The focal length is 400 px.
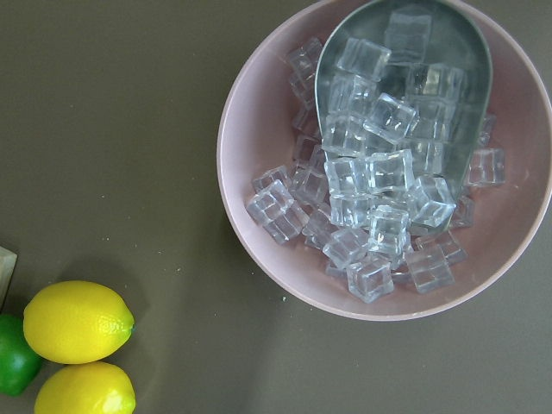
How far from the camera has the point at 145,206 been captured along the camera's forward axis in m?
0.366

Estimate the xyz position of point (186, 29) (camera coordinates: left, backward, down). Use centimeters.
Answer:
(8.0, -35.4, -15.7)

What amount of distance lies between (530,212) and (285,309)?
0.204m

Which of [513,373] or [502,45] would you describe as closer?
[502,45]

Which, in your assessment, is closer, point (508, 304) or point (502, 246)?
point (502, 246)

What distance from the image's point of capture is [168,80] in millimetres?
358

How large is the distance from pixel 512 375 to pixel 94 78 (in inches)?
17.63

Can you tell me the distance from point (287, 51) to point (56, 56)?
242 millimetres

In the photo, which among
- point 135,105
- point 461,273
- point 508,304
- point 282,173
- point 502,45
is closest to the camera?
point 502,45

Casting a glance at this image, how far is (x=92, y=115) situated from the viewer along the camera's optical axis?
37.0 cm

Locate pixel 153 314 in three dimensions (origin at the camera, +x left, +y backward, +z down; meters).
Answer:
(0.114, -0.368, 0.101)

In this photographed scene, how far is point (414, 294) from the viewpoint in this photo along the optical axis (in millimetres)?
263

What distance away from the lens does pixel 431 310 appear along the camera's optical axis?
0.241 meters

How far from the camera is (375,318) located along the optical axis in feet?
0.806

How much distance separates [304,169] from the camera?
294mm

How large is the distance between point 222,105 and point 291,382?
253 millimetres

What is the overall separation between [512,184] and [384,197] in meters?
0.087

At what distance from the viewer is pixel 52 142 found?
0.377m

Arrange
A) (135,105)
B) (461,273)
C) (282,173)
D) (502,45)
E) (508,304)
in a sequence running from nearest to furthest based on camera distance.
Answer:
(502,45)
(461,273)
(282,173)
(508,304)
(135,105)

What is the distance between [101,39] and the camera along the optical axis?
0.366m

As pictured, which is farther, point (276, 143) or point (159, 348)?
point (159, 348)

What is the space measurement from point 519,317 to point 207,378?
0.273 meters

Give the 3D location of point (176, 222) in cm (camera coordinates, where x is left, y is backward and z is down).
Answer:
(9.1, -36.2, 1.5)
